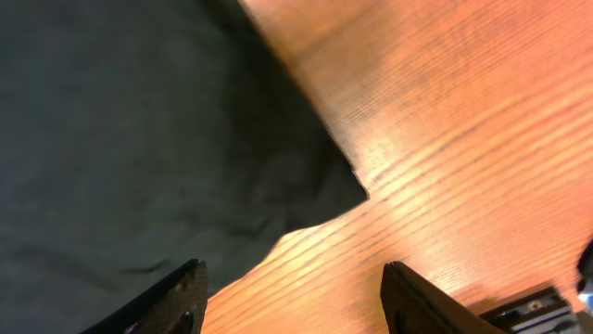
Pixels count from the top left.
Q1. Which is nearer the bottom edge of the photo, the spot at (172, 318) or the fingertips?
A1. The spot at (172, 318) is nearer the bottom of the photo than the fingertips.

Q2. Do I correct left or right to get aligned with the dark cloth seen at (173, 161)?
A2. Should be left.

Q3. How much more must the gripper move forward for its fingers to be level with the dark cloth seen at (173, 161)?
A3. Roughly 3.9 in.

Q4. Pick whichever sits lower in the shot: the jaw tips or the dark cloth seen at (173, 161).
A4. In the shot, the jaw tips appear lower than the dark cloth seen at (173, 161).

